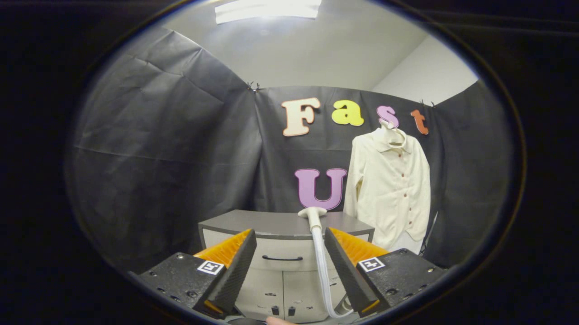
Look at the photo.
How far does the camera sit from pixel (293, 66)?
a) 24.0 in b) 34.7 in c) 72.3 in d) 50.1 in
c)
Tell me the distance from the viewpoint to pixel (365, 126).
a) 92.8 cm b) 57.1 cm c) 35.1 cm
a)
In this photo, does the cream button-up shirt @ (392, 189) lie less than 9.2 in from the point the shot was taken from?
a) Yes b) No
b)
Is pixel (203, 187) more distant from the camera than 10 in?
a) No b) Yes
b)
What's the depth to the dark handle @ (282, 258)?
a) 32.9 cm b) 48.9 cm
a)
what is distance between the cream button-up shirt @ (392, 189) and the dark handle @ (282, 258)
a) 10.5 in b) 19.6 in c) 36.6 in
b)
